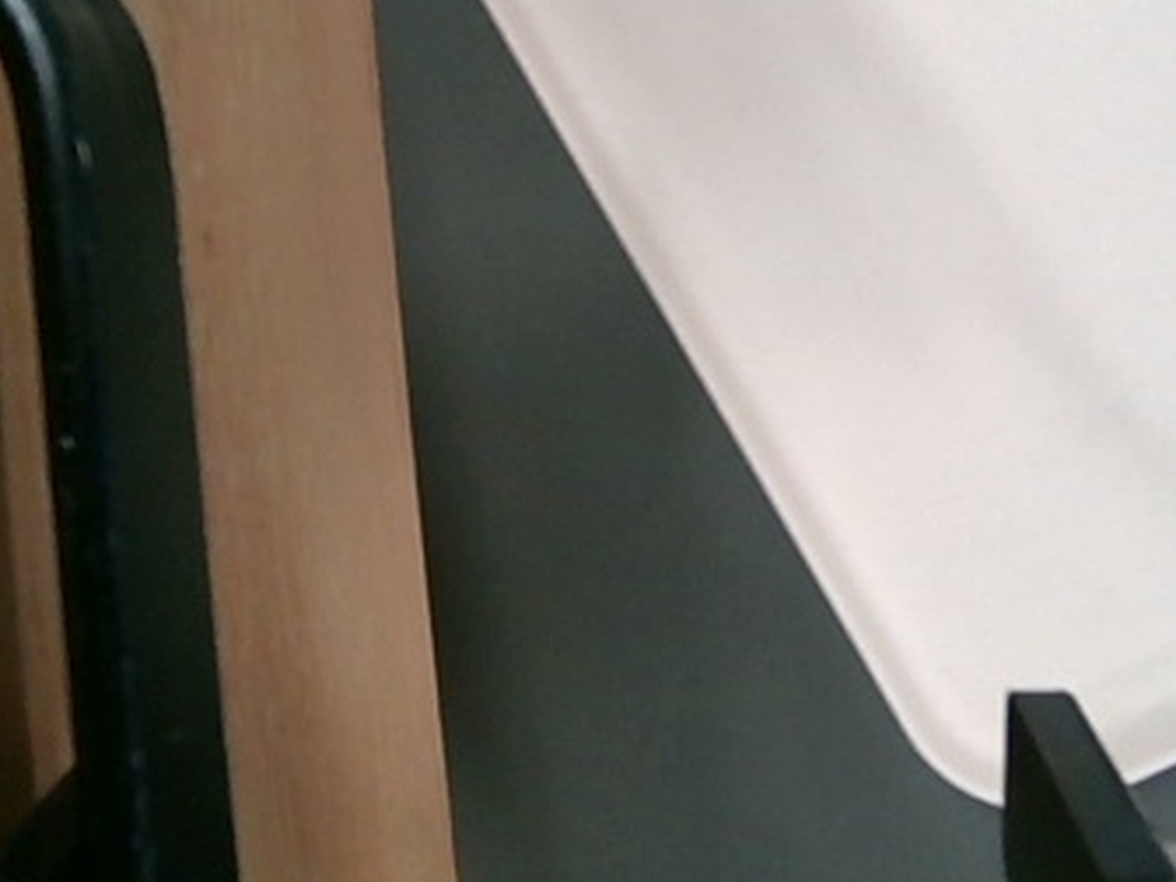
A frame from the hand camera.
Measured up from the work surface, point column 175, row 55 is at 20.6 cm.
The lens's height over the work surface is 36.4 cm.
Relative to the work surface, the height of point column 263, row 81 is 18.7 cm.
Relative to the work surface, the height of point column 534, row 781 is 0.0 cm.
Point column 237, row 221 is 19.8 cm above the work surface.
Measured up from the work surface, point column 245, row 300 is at 19.9 cm.
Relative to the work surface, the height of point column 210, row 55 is 19.9 cm.
